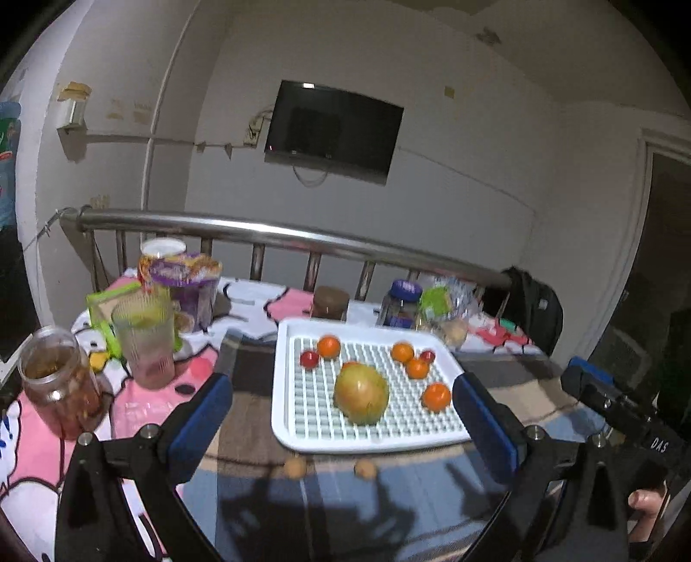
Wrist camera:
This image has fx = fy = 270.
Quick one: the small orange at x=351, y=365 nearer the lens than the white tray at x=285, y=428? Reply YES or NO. NO.
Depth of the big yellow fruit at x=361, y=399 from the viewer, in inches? The big yellow fruit at x=361, y=399 appears at a camera distance of 11.4 in.
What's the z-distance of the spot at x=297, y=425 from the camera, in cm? The spot at x=297, y=425 lies at roughly 29.4 cm from the camera.
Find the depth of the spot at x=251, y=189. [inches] The spot at x=251, y=189 lies at roughly 58.9 in from the camera.
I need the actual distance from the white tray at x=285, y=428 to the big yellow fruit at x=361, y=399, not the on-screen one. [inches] The white tray at x=285, y=428 and the big yellow fruit at x=361, y=399 sit about 3.6 in from each other.
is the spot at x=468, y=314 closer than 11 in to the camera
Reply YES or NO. NO.
